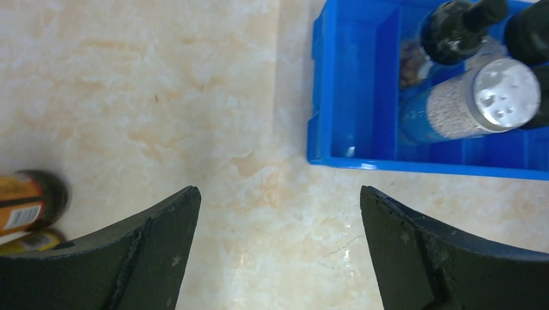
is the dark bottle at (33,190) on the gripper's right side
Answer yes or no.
no
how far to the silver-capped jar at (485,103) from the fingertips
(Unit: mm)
about 185 mm
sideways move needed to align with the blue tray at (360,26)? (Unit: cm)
right by 10.7 cm
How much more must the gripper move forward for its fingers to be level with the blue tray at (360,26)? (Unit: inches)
about 11.1 in
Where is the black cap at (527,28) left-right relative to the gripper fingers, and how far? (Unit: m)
right by 0.245 m
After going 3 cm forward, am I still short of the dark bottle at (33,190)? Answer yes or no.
yes
